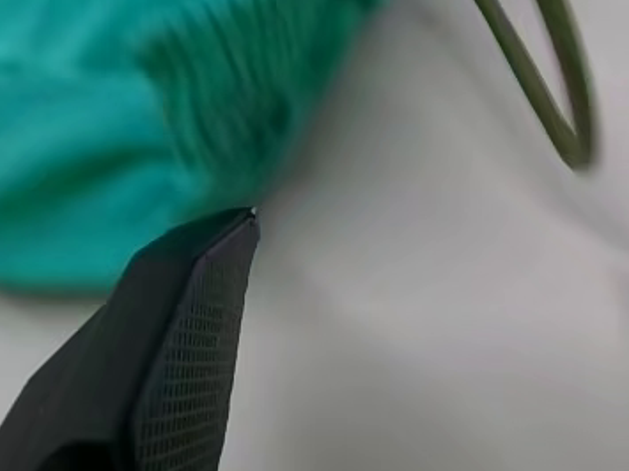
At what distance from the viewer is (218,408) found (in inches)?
3.35

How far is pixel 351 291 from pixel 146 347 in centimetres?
5.6

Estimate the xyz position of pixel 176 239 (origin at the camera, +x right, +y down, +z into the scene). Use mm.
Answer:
(-16, 0, 85)

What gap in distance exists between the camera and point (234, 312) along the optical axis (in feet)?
0.30

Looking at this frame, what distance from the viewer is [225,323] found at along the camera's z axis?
3.50 inches

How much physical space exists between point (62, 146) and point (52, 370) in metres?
0.07

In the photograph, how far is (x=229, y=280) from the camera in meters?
0.09

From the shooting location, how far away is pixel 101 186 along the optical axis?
13.0 cm

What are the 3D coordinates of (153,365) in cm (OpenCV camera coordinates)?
(-1.4, 1.2, 6.6)

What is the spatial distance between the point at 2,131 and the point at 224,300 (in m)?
0.07

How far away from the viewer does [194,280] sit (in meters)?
0.08

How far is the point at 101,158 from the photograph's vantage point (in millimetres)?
130

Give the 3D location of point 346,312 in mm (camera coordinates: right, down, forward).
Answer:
(5, 13, 116)

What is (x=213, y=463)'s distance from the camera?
8.3 centimetres

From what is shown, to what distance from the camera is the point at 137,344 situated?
68mm

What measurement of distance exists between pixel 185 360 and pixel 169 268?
0.033ft
